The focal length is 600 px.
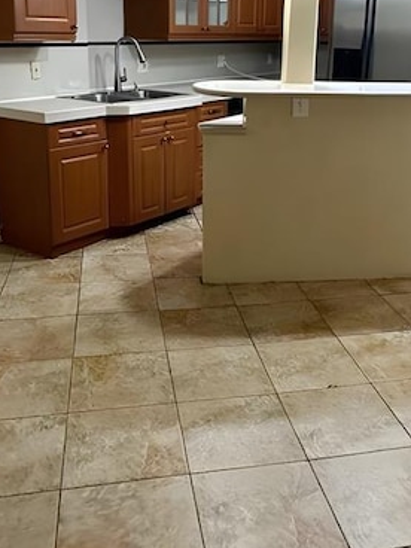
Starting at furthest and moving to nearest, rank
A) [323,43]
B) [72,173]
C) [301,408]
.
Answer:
[323,43]
[72,173]
[301,408]

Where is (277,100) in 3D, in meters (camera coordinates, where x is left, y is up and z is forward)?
(-0.39, 0.95, 3.13)

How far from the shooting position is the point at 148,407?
2.45m

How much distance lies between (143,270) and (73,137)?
0.93 meters

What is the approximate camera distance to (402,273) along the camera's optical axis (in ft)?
11.8

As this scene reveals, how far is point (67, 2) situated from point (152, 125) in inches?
37.5

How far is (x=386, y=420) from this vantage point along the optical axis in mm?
2348

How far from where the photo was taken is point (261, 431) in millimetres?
2304

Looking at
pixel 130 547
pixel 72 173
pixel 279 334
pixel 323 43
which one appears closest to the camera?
pixel 130 547

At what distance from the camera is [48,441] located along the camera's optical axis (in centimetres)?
228

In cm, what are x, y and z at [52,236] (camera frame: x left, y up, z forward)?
(93, 26, 380)

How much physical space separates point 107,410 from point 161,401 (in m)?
0.21

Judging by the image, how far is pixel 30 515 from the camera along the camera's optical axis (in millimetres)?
1979

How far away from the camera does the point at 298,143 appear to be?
10.6 feet

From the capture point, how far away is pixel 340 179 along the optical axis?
3336mm

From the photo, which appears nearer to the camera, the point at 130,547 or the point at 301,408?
the point at 130,547

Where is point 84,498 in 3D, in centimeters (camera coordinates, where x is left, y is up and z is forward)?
(37, -69, 204)

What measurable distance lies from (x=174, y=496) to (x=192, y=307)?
1.32 metres

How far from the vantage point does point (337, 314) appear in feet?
10.4

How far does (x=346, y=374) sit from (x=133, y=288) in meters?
1.34

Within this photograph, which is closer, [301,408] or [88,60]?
[301,408]

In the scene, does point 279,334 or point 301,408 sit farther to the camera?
point 279,334

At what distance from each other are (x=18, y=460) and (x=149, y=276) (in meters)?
1.57
